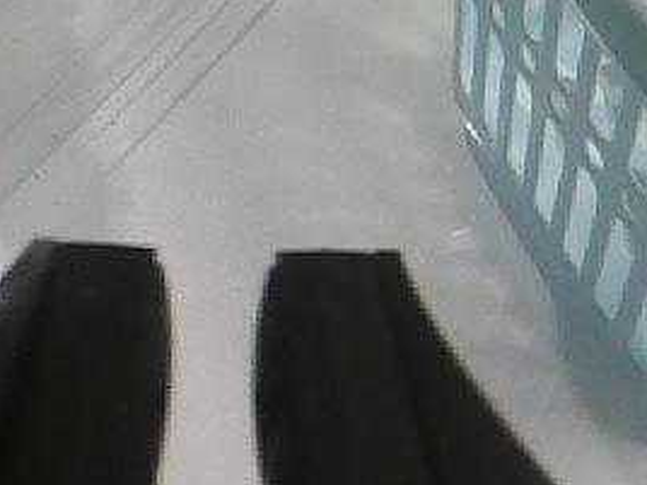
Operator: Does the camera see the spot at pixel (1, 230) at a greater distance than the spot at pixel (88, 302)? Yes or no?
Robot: Yes.
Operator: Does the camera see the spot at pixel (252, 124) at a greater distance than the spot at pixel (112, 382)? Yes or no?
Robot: Yes.
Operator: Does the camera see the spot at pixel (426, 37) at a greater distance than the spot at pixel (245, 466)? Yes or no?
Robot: Yes.
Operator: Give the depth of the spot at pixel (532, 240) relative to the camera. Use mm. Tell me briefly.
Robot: Around 428 mm.
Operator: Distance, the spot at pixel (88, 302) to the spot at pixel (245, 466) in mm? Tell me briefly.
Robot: The distance is about 296 mm.
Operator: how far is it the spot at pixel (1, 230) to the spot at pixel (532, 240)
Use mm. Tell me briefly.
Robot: Somewhere around 191 mm.
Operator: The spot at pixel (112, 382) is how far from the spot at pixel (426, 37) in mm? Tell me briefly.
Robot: Estimated: 412 mm.
